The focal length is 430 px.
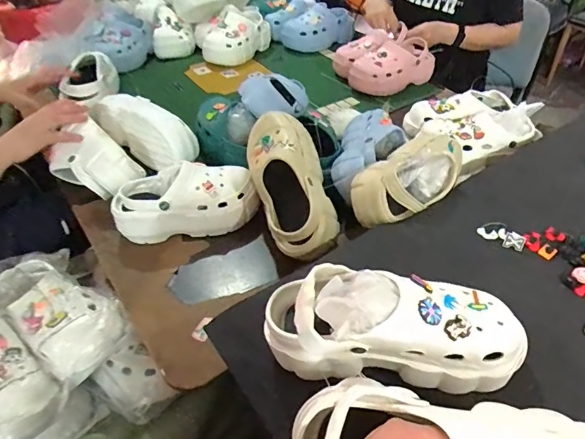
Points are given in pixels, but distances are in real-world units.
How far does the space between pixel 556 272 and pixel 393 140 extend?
1.229ft

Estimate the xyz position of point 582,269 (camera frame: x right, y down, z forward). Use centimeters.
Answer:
(38.3, 6.6, 54.3)

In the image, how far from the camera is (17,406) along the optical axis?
567mm

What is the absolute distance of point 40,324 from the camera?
2.085 ft

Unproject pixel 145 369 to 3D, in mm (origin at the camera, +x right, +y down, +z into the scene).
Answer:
(-217, 224, 665)

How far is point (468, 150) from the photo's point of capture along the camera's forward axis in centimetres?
86.2

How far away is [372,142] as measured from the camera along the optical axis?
765 mm

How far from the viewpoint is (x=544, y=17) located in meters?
1.399

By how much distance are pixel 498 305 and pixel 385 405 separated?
0.188m

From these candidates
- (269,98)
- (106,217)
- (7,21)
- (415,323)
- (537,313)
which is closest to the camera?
(415,323)

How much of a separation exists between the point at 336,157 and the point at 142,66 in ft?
2.514

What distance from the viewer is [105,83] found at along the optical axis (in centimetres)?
104.4

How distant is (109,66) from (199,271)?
673mm

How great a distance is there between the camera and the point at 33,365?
60.0cm

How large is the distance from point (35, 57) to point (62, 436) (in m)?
0.934

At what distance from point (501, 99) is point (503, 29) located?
425 millimetres

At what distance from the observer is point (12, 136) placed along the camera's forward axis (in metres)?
0.776

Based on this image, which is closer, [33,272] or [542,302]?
[542,302]

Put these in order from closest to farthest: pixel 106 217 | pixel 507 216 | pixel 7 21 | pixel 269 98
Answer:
pixel 507 216 < pixel 106 217 < pixel 269 98 < pixel 7 21

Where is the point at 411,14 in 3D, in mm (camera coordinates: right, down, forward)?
(369, -634, 1314)

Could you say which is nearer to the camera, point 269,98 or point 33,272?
point 33,272

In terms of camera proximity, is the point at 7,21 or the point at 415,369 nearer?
the point at 415,369

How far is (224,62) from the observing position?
1.295m
